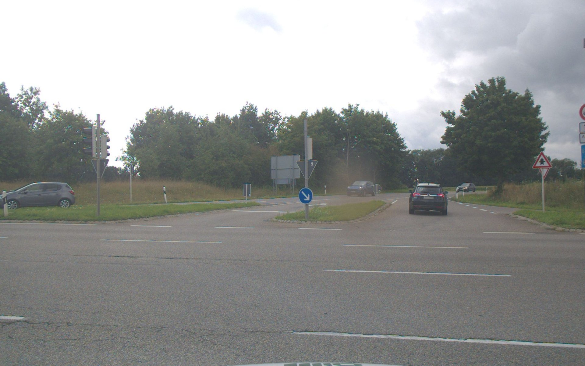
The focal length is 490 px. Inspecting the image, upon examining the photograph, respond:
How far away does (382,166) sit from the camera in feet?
258

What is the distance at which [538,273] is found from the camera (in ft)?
26.7

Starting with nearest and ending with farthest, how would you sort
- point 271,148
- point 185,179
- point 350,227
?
1. point 350,227
2. point 185,179
3. point 271,148

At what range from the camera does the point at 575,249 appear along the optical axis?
11.0 m

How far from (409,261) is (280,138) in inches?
2054

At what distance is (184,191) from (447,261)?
117ft

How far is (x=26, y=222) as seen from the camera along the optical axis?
18.4 m

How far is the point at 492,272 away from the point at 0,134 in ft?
145

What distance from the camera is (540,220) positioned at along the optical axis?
1931 centimetres

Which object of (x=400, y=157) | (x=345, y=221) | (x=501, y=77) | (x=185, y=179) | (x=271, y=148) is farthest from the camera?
(x=400, y=157)

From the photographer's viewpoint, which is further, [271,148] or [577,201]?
[271,148]

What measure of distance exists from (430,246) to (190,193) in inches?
1315

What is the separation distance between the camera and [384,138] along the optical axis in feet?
241

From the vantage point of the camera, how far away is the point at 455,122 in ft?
154

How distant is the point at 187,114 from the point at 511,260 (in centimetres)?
6153

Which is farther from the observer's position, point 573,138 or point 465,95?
point 465,95

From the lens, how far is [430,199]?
22.9 metres

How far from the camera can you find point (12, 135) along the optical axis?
42.4m

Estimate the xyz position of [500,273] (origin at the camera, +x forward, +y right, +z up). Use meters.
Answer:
(8.20, 3.38, -1.48)

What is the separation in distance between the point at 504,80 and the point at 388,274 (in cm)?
4407

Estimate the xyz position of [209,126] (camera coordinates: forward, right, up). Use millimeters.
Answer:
(64381, -11524, 6716)

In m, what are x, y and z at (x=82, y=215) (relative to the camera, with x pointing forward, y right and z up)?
(19.21, -8.40, -1.33)

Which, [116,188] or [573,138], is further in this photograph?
[116,188]
